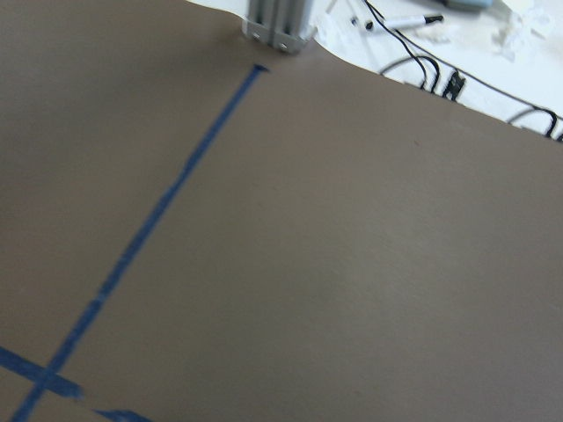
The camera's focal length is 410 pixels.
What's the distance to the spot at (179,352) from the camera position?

0.291 meters.

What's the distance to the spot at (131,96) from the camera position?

0.399 meters.

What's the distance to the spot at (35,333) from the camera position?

0.285 meters.

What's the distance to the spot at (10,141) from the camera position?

0.357 meters.

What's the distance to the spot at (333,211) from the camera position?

0.365 meters.

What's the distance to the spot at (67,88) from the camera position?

0.393 meters.

